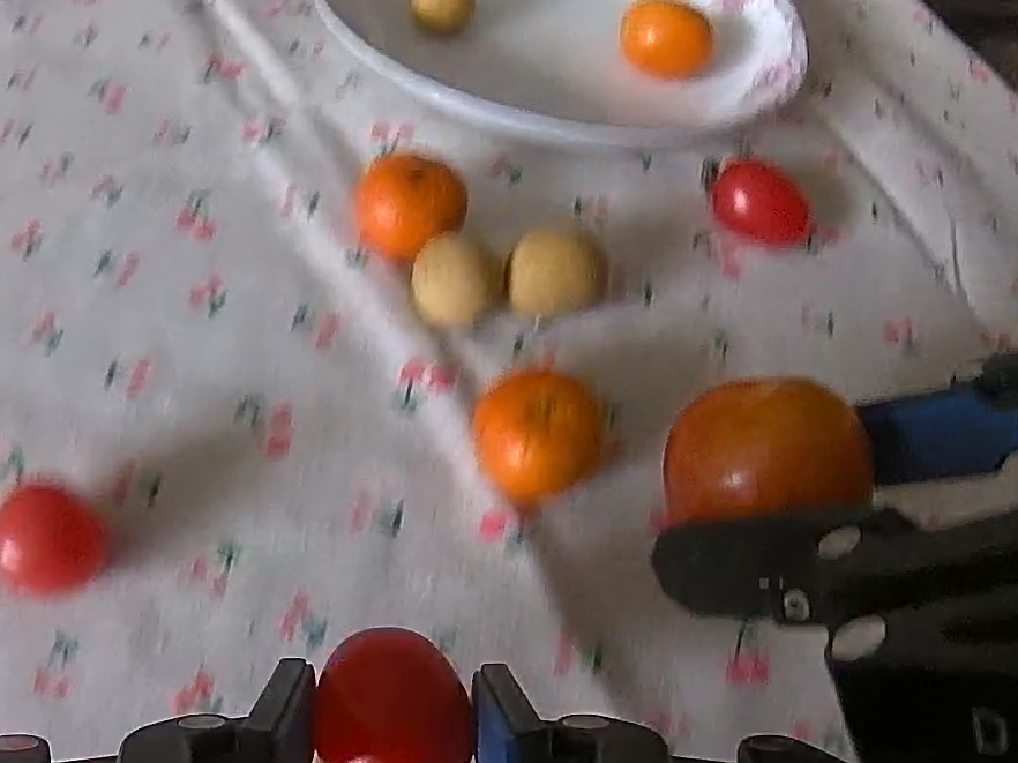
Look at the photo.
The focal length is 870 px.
### Grasp planning: width of the tan round fruit at 456,281? Reply in plain English.
I'd estimate 2.3 cm.

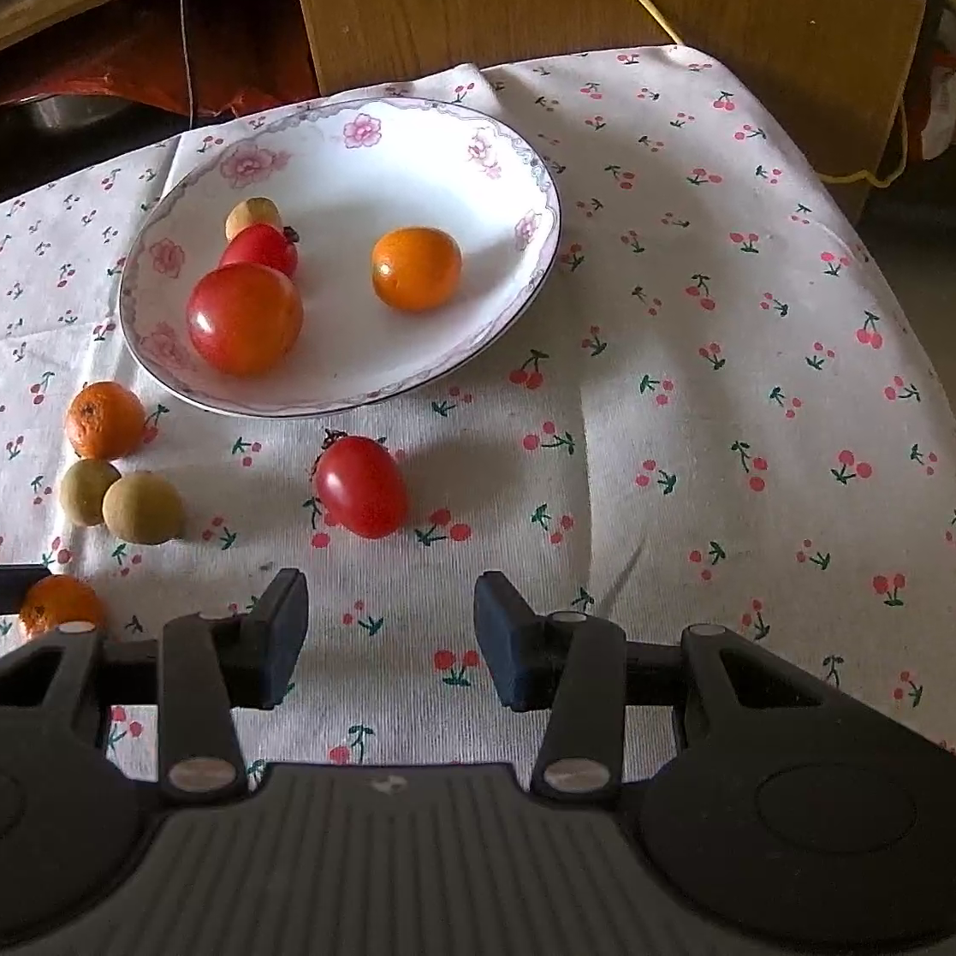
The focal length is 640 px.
### Grasp planning: width of the small orange at 418,262? Reply in plain English.
I'd estimate 3.2 cm.

